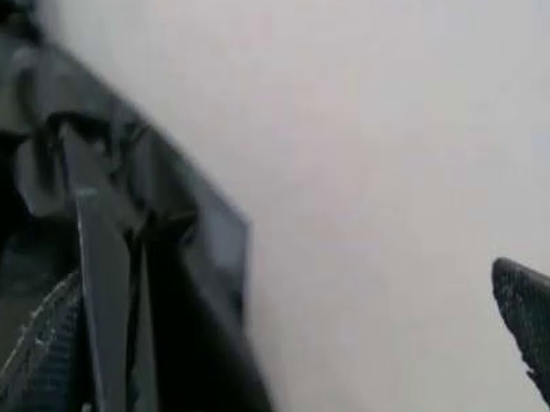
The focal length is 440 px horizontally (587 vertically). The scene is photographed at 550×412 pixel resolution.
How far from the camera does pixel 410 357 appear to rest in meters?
0.270

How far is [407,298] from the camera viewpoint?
0.871ft

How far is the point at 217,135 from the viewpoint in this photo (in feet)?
0.857

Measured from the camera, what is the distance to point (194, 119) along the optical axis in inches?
10.26

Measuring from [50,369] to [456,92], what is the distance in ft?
0.764

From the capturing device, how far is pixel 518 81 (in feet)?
0.819

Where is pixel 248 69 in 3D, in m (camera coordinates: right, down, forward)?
(-0.015, -0.058, 0.255)

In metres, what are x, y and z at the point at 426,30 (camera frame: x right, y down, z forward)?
(0.081, -0.071, 0.249)

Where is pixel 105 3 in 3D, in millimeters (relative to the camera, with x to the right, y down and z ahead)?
(-98, -88, 256)

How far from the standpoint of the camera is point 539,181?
25.5 cm

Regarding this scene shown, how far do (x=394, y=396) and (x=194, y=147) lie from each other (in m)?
0.169

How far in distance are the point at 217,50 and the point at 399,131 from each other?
10.8 cm

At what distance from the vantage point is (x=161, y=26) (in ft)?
0.837

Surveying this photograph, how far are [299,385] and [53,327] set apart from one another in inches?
8.24

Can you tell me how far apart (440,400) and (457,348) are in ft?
0.090

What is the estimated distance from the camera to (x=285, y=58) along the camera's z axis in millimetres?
253

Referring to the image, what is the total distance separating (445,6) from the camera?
0.809 feet

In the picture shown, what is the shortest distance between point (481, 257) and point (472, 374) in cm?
5.5
